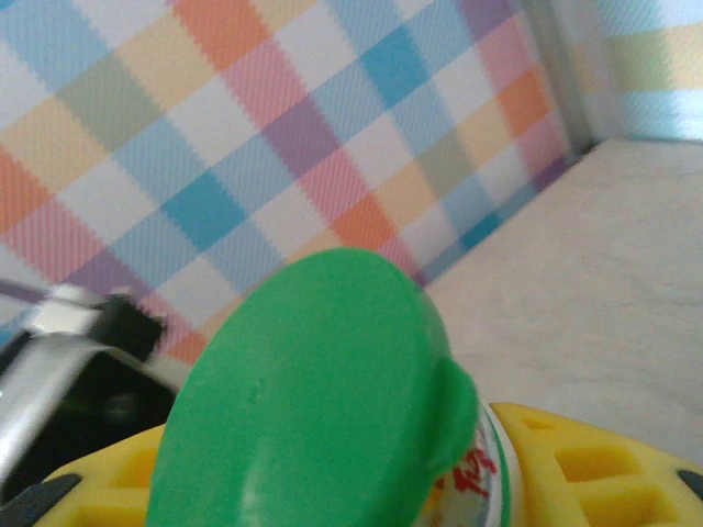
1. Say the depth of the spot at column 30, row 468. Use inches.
3.9
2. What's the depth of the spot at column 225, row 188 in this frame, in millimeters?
608
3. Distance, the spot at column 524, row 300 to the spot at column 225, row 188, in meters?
0.434
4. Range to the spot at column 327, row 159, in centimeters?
64.4
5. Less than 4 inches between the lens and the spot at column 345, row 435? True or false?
True
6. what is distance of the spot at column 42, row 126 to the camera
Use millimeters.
514
